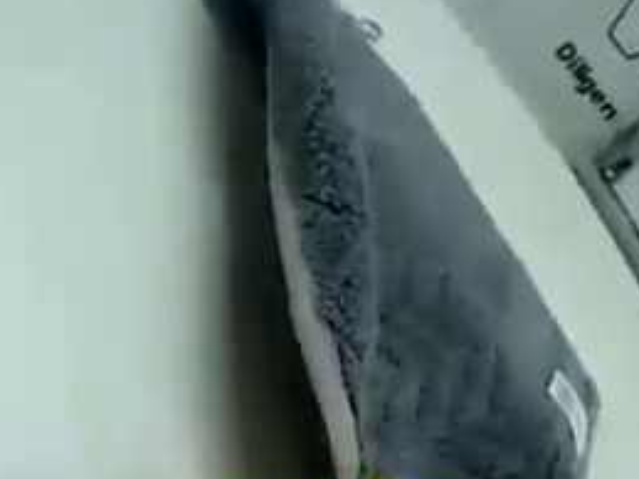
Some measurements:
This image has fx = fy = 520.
The picture puts pixel 524,127 at a depth of 78.4 cm.
The nearer to the camera, of pixel 183,60 and pixel 127,408, is pixel 127,408.
In this image, the depth of pixel 134,327 is roughly 12.5 cm.
The distance from the camera to pixel 516,70 is 251.2 cm.
Measured from the camera, pixel 18,435 is 8.8 cm away.
Straight-line distance, pixel 134,327 to pixel 127,408: 2.2 cm.
The z-distance from the camera to pixel 238,48 is 25.1 cm.
